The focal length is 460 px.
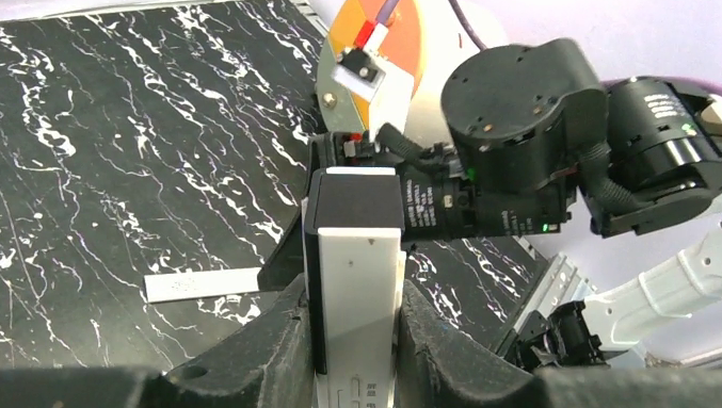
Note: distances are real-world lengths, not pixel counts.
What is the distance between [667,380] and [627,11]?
78.2 centimetres

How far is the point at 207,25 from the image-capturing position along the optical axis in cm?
74.7

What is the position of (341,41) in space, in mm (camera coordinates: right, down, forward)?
(-27, -236, 680)

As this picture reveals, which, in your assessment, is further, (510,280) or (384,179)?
(510,280)

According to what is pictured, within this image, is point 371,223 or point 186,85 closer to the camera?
point 371,223

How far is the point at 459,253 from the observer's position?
732 millimetres

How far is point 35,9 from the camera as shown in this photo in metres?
0.586

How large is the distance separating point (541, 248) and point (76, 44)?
2.690 ft

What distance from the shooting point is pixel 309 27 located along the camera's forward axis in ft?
2.947

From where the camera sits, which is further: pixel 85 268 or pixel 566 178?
pixel 85 268

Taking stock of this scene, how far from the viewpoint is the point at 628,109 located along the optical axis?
0.260m

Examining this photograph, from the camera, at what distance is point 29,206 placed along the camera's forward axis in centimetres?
44.5

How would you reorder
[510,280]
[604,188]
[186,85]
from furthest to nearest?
1. [510,280]
2. [186,85]
3. [604,188]

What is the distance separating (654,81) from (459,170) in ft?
0.408

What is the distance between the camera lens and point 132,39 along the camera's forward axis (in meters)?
0.644

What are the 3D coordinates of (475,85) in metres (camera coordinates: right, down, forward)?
(0.055, -0.056, 0.223)

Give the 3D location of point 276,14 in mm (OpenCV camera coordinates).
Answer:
(-155, -350, 867)

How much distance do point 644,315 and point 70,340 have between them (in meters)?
0.574

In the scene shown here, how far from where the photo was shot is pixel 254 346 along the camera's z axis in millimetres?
85

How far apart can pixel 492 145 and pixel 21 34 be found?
1.994 ft

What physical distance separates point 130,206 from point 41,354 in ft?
0.568

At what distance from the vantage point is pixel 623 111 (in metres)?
0.261

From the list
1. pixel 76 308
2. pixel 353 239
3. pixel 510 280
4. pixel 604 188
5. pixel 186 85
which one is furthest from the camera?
pixel 510 280
